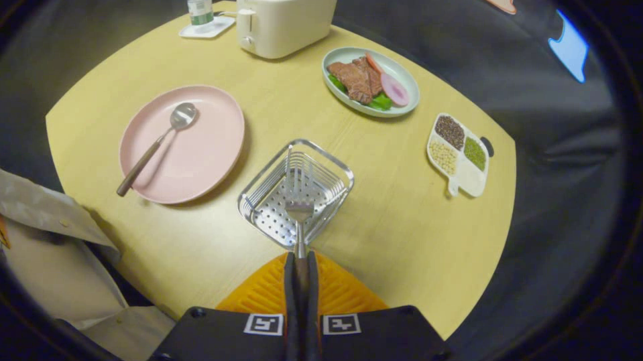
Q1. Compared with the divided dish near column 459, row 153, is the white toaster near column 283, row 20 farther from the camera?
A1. no

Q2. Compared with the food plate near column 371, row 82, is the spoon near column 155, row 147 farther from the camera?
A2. no

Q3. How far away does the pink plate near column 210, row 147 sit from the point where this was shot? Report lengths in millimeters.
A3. The camera is 293 millimeters from the pink plate near column 210, row 147.

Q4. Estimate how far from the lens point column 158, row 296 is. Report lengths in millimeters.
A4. I'd say 209 millimeters.

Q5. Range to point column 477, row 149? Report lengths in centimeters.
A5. Close to 37.0 centimeters.

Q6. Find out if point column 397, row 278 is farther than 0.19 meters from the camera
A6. yes

